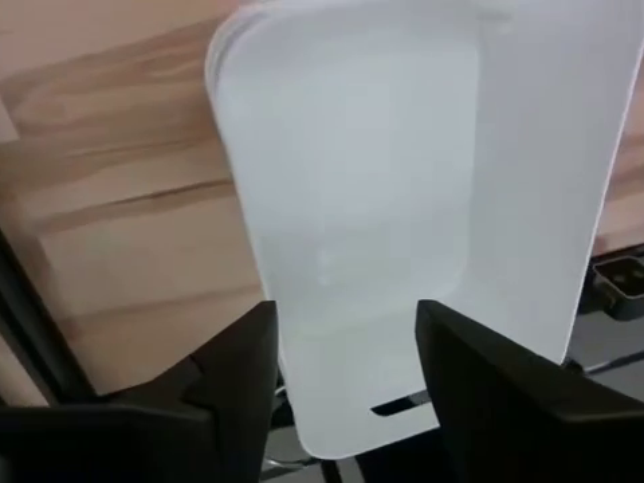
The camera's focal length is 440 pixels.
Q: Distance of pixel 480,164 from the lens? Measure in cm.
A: About 26.2 cm.
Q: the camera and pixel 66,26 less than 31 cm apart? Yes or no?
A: Yes.
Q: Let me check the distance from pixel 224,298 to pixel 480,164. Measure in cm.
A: About 19.7 cm.
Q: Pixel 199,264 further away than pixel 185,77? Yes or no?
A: Yes.
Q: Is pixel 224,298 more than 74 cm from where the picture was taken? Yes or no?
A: No.
